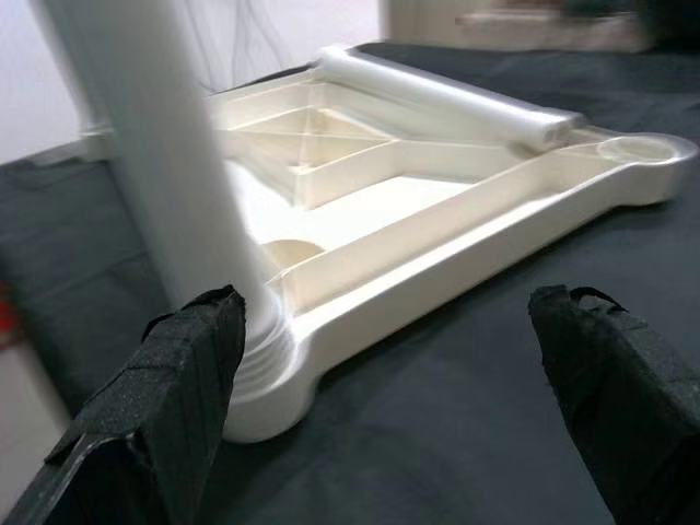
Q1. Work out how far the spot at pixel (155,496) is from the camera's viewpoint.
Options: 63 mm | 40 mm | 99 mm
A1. 63 mm

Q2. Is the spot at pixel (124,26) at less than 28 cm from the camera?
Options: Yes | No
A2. Yes

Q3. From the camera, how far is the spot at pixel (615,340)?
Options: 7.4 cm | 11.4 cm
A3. 7.4 cm

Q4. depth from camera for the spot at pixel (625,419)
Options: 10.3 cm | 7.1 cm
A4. 7.1 cm

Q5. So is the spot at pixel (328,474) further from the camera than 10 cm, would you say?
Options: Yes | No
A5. Yes

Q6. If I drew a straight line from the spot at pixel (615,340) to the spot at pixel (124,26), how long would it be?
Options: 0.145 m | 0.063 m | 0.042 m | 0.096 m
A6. 0.145 m

